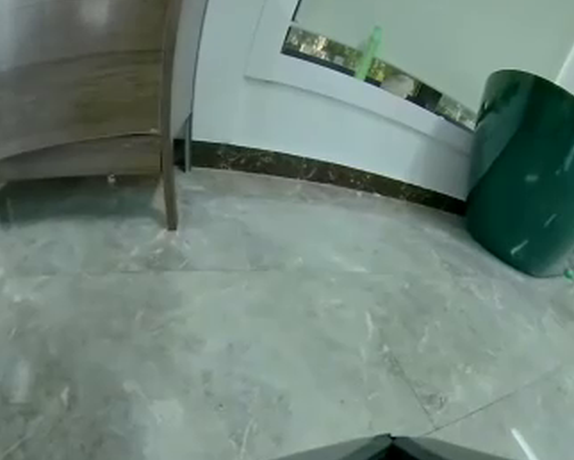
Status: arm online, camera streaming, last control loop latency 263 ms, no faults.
Is the distance from the camera to the surface at (494, 261) smaller than the distance from the camera to the large dark green container at (546, 191)?
No
From the camera, how far is the surface at (264, 198)? Measure in cm. Answer in a sentence.
Looking through the camera, the surface at (264, 198) is about 92.4 cm away.
Next, the distance between the surface at (491, 368) and the surface at (494, 261). Measure in cm. Answer in a sentence.
The segment joining the surface at (491, 368) and the surface at (494, 261) has a length of 71.7 cm.
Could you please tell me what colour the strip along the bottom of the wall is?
Dark brown
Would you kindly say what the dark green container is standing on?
The dark green container is standing on the grey floor.
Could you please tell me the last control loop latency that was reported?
263 ms
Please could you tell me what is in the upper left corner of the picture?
It is a piece of wooden furniture with a brown wood grain.
